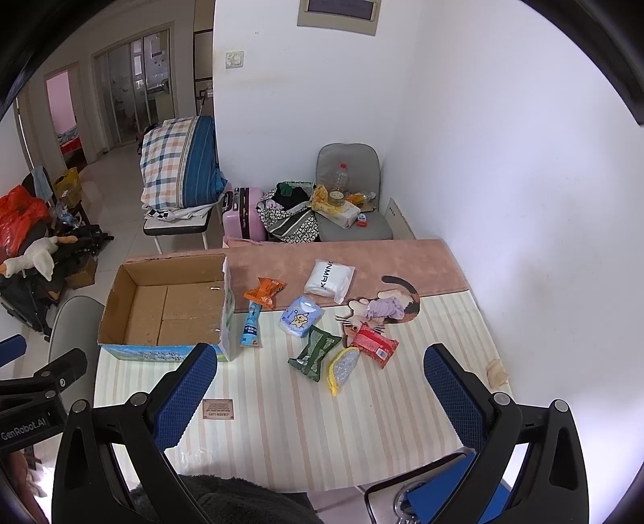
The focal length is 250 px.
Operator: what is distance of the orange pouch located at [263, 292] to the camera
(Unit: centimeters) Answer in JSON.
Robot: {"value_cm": 64}
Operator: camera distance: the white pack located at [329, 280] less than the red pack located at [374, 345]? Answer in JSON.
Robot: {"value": false}
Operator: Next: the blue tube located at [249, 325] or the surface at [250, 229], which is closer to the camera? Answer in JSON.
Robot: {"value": "blue tube located at [249, 325]"}
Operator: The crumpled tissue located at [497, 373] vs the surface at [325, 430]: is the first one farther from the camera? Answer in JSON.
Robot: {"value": true}
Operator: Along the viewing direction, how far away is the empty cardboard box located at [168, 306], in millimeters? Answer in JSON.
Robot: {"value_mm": 582}
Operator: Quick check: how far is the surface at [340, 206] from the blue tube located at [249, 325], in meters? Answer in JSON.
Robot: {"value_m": 0.90}
